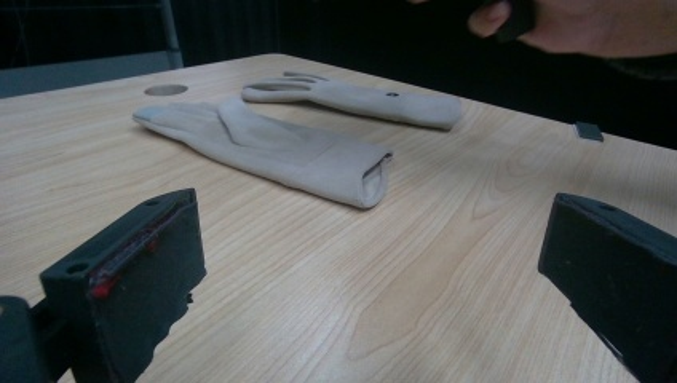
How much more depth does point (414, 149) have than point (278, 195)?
About 70 millimeters
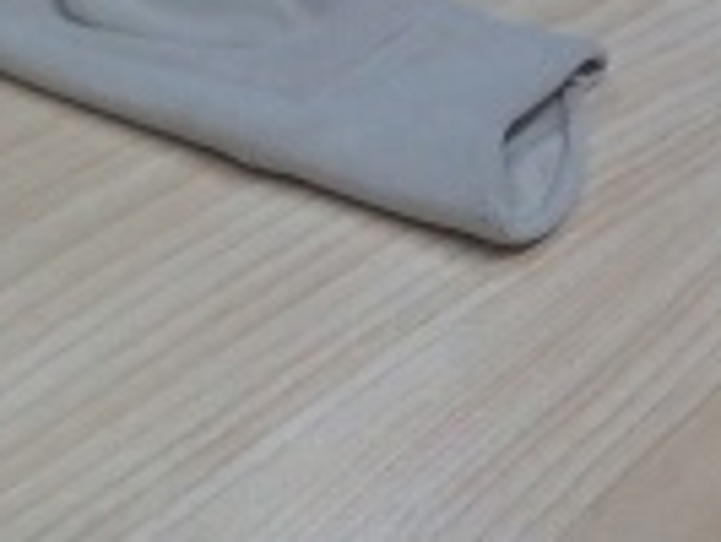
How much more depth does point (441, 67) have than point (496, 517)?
About 109 millimeters
